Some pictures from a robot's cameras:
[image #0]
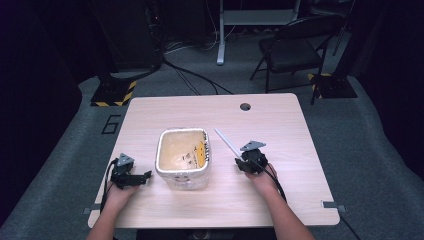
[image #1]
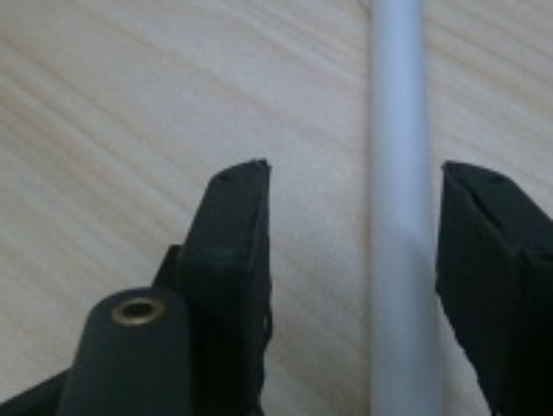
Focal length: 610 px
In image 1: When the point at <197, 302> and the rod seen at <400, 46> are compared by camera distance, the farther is the rod seen at <400, 46>.
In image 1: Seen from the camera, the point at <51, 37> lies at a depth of 15cm.
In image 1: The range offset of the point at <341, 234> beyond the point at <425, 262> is 3cm.
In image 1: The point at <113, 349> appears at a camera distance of 6cm.
